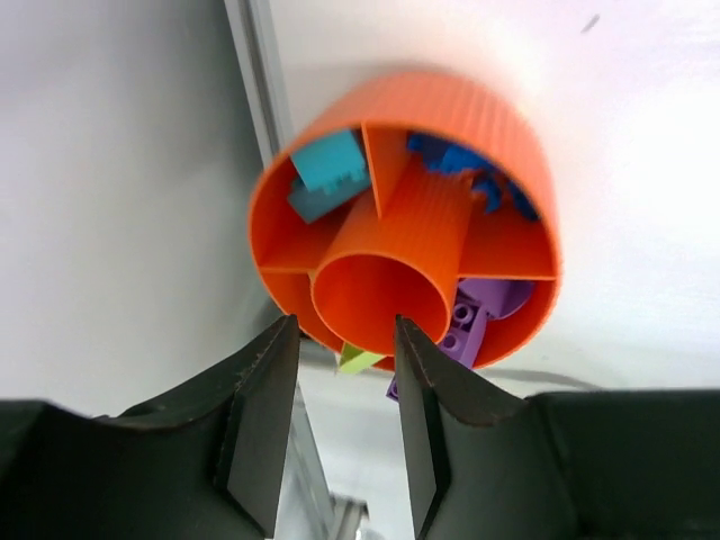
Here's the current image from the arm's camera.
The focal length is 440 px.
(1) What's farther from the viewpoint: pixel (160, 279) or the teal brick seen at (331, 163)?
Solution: Farther: pixel (160, 279)
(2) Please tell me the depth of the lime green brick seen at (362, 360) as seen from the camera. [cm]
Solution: Estimated at 23.3 centimeters.
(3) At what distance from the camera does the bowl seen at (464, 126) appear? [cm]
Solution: 16.7 centimeters or so.
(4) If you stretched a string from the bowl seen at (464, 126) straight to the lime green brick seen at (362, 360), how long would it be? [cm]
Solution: Around 12.8 centimeters.
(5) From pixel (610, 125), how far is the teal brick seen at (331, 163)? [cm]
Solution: Approximately 15.2 centimeters.
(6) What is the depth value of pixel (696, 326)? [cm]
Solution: It's about 28.7 centimeters away.
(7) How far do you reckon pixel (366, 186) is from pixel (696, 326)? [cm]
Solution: 24.2 centimeters or so.
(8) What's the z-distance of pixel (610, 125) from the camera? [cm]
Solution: Estimated at 22.8 centimeters.
